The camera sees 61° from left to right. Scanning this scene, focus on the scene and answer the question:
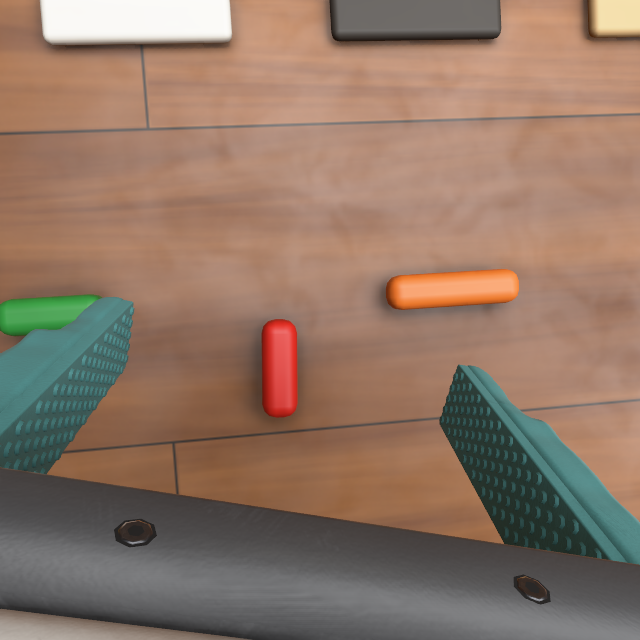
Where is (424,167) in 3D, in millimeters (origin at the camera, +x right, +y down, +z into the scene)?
(56, -81, 287)

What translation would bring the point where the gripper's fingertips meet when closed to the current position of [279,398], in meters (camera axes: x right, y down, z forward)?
(-0.011, 0.023, 0.082)

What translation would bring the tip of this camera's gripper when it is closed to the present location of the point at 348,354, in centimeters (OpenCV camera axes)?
(2.4, 0.3, 10.3)

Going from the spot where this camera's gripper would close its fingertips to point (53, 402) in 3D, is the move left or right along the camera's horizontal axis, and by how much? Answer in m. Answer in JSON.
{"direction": "left", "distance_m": 0.049}

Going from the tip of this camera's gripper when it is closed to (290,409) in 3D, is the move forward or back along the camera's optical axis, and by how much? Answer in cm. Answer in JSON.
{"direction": "forward", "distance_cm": 8.4}

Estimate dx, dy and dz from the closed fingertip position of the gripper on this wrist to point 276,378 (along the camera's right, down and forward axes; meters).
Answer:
(-0.013, 0.013, 0.081)

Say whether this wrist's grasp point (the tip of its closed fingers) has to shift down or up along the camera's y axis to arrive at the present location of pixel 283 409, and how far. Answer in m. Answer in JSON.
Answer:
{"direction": "down", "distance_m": 0.029}

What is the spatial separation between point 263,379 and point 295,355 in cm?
2.0

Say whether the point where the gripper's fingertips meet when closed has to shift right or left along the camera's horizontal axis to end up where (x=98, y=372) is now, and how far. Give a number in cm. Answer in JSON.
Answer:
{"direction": "left", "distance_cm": 5.2}

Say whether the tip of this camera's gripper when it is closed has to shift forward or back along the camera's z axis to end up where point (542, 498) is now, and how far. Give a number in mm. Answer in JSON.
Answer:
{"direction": "back", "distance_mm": 63}

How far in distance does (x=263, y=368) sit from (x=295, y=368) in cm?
1.6

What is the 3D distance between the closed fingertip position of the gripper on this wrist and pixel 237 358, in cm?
10.2

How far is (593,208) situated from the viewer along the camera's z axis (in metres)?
0.298

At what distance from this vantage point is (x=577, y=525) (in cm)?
10.9

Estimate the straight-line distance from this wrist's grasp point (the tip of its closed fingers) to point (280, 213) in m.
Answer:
0.119

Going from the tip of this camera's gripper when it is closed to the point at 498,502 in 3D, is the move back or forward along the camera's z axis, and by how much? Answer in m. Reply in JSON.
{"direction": "back", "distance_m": 0.043}

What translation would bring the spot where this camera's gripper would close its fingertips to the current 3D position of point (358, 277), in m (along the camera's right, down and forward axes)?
(0.029, -0.038, 0.101)

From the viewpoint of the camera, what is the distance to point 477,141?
0.289 m

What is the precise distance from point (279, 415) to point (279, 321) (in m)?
0.047

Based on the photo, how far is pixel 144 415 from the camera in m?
0.277
